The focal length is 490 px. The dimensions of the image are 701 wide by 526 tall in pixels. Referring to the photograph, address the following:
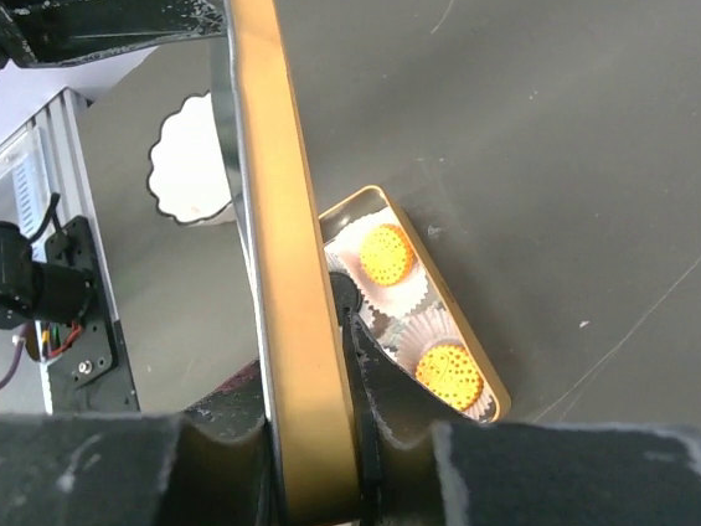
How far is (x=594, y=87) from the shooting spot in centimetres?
36.6

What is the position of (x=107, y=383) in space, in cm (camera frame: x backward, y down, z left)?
(-50.7, 12.8, 25.8)

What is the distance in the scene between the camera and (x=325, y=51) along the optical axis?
0.481 meters

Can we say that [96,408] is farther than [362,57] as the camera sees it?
Yes

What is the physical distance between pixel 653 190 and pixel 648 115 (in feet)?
0.184

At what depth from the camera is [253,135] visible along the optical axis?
0.098 meters

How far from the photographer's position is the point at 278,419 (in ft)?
0.240

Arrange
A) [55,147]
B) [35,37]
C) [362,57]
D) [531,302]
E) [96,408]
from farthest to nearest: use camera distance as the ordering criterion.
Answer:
[55,147], [96,408], [362,57], [531,302], [35,37]

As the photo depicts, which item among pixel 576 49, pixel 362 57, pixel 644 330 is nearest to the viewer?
pixel 644 330

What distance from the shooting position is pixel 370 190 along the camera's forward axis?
0.375m

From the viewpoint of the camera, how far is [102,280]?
54.4 centimetres

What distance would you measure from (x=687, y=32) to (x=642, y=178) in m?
0.112

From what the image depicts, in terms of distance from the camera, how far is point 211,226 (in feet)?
1.629

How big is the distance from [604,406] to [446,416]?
300mm

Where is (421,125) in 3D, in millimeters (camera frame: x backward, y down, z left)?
(-421, -119, -61)

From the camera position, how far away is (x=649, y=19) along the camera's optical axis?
36.0 cm

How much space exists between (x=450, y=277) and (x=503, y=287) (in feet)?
0.131

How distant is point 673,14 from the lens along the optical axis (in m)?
0.353

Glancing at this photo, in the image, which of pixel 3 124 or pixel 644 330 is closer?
pixel 644 330

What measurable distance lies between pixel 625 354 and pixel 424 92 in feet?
0.857

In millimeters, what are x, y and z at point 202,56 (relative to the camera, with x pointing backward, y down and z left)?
(-558, -241, 172)

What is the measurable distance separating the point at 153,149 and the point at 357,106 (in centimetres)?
21.6
